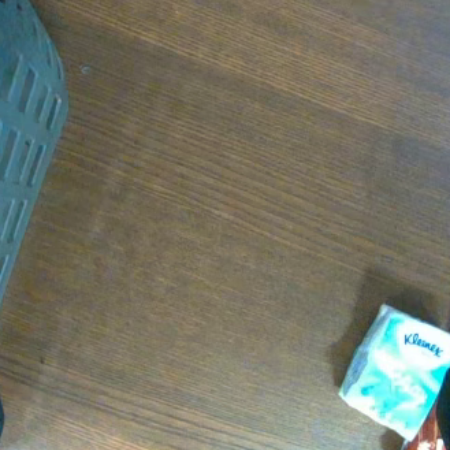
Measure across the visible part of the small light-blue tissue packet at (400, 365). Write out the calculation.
Actual size: about 7.3 cm
Opposite edges: (374, 418), (422, 322)
Size in the image = sqrt((422 - 374)^2 + (418 - 322)^2) = 107 px
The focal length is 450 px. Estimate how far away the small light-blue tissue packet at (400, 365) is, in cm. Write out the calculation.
Depth = focal length * actual size / size in the image = 450 * 7.3 / 107 = 30.7 cm
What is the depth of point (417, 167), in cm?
32.6
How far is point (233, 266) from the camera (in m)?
0.327
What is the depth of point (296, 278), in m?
0.327
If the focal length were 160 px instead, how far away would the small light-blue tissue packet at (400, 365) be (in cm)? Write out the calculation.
Depth = focal length * actual size / size in the image = 160 * 7.3 / 107 = 10.9 cm
